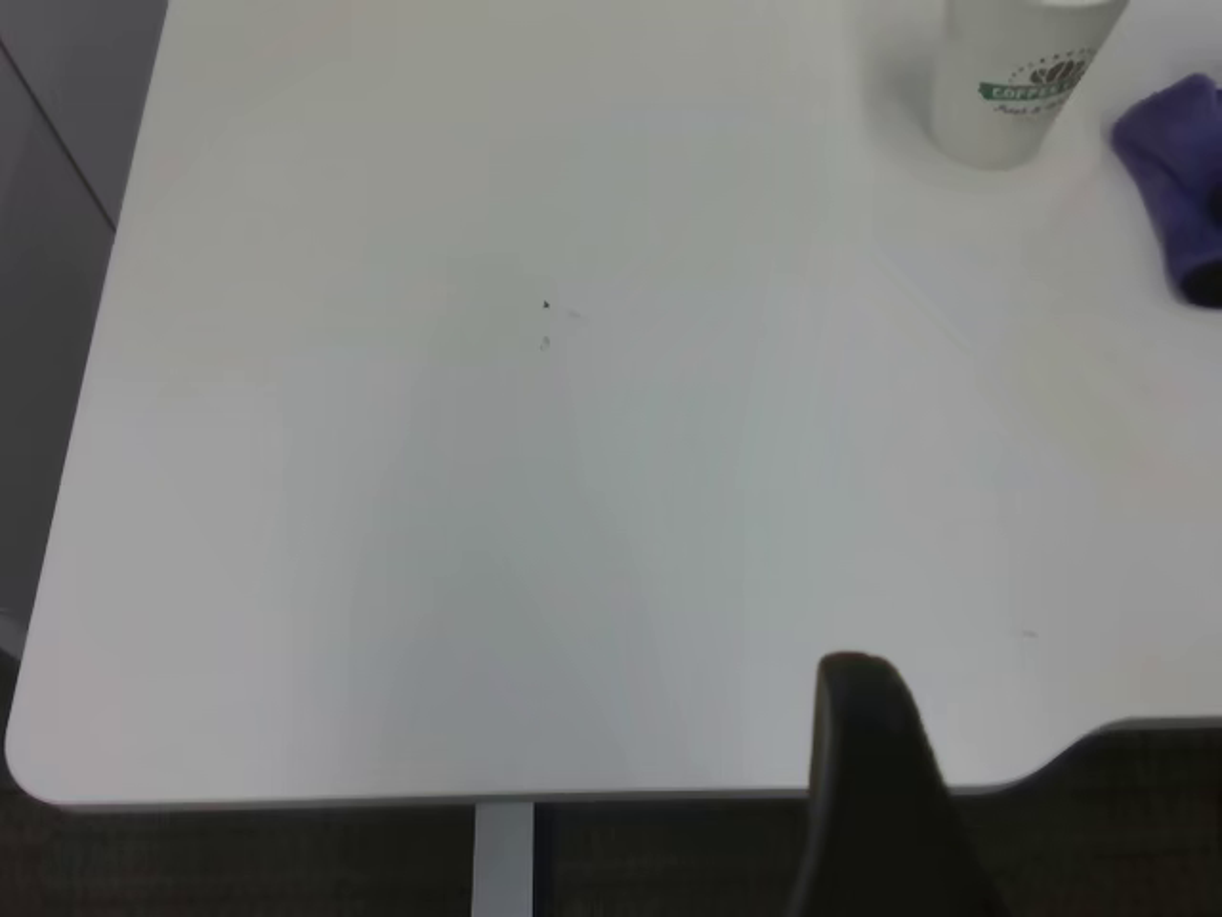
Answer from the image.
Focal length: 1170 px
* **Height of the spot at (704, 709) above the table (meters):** 0.000
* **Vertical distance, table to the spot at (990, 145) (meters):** 0.018
